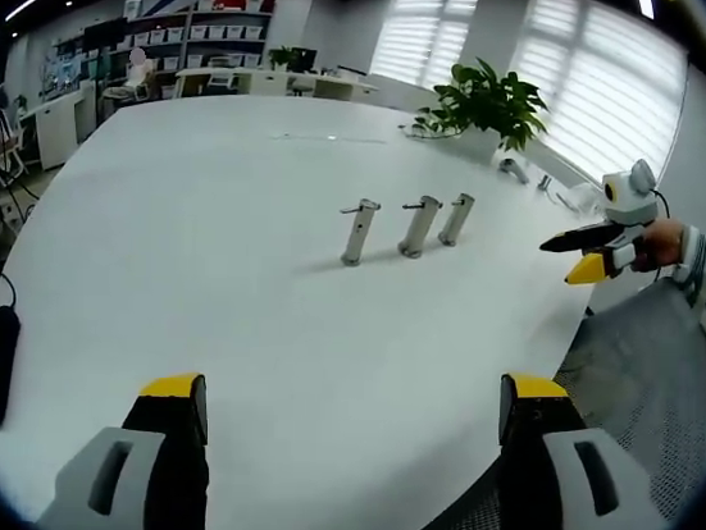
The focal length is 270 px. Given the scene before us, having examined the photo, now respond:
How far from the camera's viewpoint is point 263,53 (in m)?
3.509

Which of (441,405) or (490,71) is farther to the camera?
(490,71)

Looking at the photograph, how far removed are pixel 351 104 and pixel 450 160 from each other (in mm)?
634

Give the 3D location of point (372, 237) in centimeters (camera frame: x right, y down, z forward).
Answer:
(2.1, -3.0, 29.4)

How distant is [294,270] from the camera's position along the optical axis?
8.98 inches

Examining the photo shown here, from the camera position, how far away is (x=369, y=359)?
0.598ft

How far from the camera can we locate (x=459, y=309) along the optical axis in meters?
0.242

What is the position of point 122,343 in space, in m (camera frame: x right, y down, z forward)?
(-0.159, 0.056, 0.131)

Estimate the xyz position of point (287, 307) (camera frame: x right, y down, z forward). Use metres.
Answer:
(-0.049, 0.032, 0.198)

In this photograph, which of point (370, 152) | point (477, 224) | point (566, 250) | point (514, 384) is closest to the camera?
point (514, 384)

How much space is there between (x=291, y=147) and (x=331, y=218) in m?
0.234

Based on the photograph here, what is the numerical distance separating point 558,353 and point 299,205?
34.6 cm

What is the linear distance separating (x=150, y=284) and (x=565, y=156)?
264.6 centimetres

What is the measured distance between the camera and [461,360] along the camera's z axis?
19.8 cm

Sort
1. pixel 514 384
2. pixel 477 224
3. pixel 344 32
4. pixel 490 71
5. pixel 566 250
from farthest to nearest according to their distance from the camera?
1. pixel 344 32
2. pixel 490 71
3. pixel 477 224
4. pixel 566 250
5. pixel 514 384

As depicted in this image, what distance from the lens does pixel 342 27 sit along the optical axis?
3.646m

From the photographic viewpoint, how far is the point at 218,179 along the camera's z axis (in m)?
0.312

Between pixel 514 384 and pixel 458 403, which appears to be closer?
pixel 514 384

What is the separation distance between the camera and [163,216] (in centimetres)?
23.4

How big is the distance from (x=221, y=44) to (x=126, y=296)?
5136mm

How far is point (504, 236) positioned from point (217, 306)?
419mm

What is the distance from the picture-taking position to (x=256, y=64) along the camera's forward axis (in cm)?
362.1

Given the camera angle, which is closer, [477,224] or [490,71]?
[477,224]
